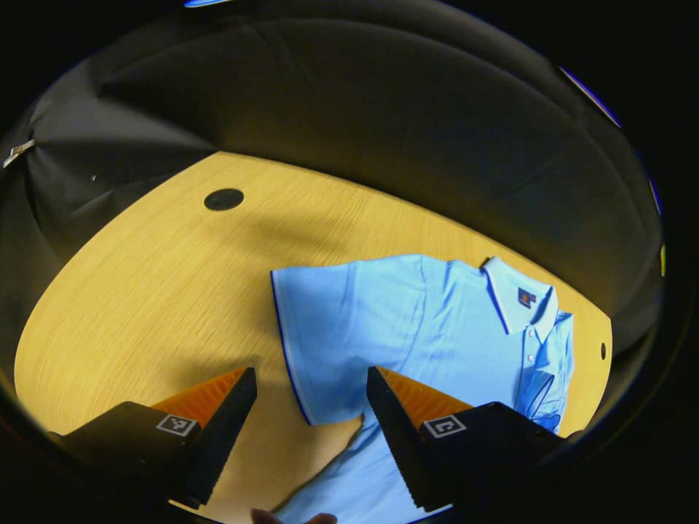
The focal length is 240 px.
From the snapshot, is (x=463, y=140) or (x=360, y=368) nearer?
(x=360, y=368)

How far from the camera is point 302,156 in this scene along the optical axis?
309 millimetres

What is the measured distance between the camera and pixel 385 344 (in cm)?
19.0

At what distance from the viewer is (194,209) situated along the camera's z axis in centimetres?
23.6

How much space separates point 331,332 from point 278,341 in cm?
4.5

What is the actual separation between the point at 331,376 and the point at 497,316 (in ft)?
0.728

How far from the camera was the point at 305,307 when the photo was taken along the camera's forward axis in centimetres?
19.3

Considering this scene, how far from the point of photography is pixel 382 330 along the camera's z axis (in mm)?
199

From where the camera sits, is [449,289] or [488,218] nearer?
[449,289]

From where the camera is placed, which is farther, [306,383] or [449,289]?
[449,289]

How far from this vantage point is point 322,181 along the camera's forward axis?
32.0 centimetres

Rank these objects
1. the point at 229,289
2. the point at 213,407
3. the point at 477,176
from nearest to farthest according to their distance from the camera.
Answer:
the point at 213,407, the point at 229,289, the point at 477,176

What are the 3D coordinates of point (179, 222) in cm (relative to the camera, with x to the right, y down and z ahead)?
(-19.7, -5.5, 21.7)

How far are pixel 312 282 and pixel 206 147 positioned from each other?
36.4 cm

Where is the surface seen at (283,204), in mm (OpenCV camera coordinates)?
(-80, -82, 272)

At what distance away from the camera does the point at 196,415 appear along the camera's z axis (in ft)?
0.212

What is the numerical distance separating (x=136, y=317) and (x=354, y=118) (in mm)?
319

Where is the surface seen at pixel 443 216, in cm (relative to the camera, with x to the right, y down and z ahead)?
(14.9, -8.0, 33.8)

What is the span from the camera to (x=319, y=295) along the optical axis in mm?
204

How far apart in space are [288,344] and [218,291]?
81 millimetres

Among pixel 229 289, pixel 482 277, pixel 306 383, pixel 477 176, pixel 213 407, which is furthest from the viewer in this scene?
pixel 482 277

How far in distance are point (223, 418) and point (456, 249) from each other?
31.9cm

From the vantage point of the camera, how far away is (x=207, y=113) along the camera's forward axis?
234 millimetres
